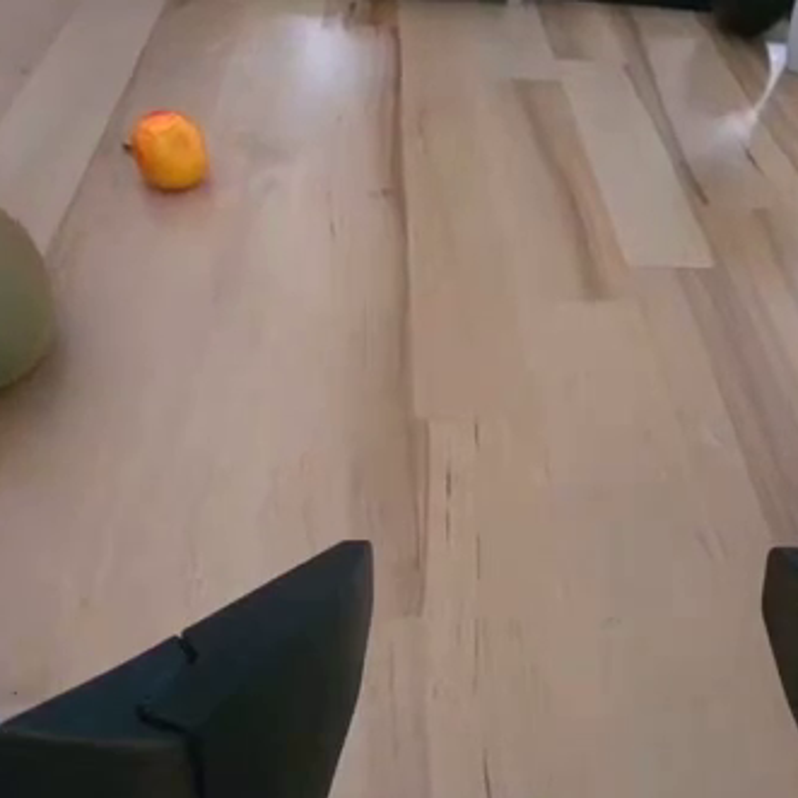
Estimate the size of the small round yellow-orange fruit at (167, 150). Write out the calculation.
True size ≈ 3.1 cm
Edge pixels: (167, 112), (167, 189)
Apparent size = 189 - 112 = 77 px
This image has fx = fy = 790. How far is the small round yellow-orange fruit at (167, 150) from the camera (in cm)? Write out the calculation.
Distance = focal length × true size / apparent size = 790 × 3.1 / 77 = 31.8 cm
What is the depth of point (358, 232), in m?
0.333
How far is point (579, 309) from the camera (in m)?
0.314
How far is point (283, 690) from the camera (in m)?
0.074
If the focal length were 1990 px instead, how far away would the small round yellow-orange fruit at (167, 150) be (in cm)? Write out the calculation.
Distance = focal length × true size / apparent size = 1990 × 3.1 / 77 = 80.1 cm
